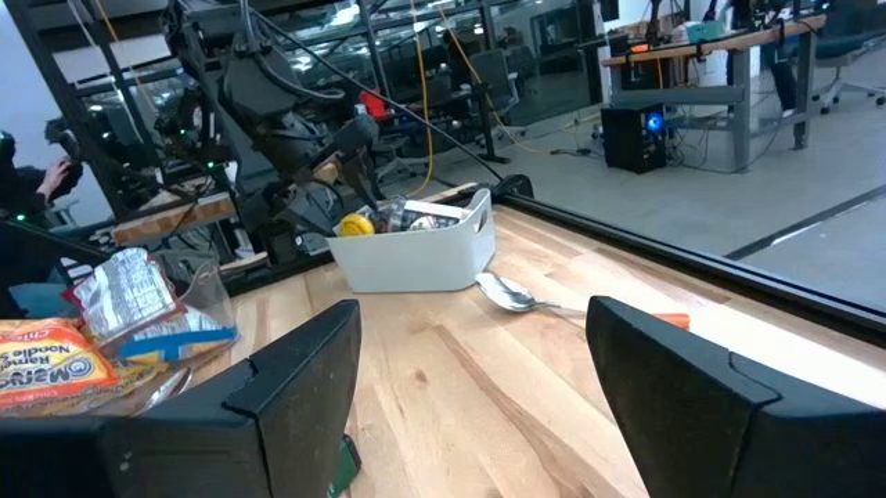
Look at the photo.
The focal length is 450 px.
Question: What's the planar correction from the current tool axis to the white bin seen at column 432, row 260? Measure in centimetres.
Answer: left: 2.1 centimeters, then down: 13.7 centimeters

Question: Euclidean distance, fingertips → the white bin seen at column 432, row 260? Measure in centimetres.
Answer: 40.2 centimeters

